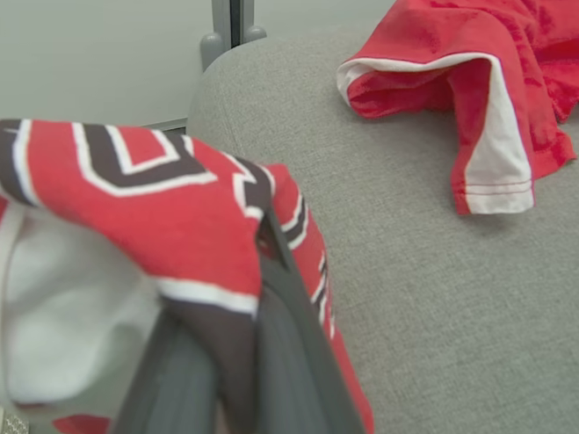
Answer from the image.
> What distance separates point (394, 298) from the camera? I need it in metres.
0.242 meters.
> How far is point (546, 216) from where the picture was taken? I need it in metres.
0.273 meters.
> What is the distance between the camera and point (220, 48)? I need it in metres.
0.715 meters.
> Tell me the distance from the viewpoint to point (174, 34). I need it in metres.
0.670 meters.
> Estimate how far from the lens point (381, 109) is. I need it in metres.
0.323 meters.
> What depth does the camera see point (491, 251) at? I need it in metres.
0.256 meters.
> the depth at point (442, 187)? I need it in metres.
0.287 meters.
